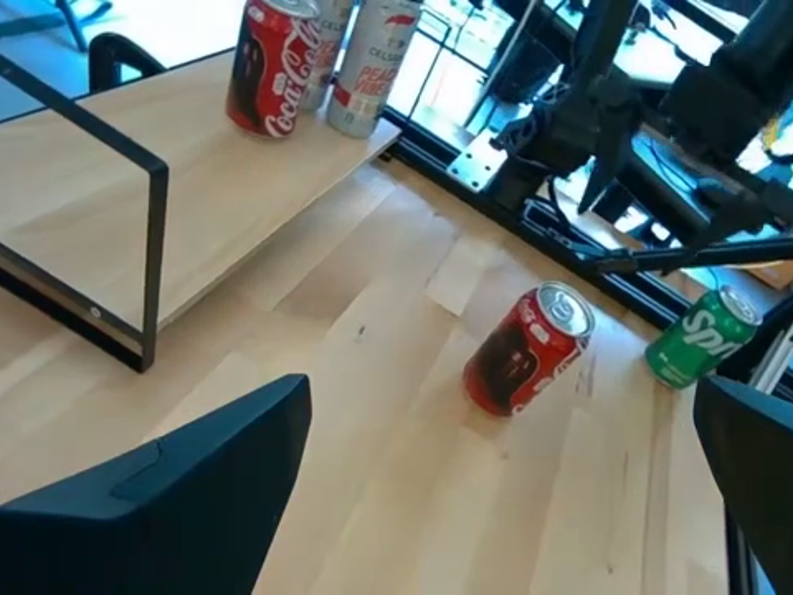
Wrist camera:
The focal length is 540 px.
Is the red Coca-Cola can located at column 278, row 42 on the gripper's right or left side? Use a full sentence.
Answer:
The side of the gripper that the red Coca-Cola can located at column 278, row 42 is on is the left.
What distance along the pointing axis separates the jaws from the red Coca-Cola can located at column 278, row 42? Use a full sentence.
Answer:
The approach depth from the fingertips to the red Coca-Cola can located at column 278, row 42 is about 40.0 cm.
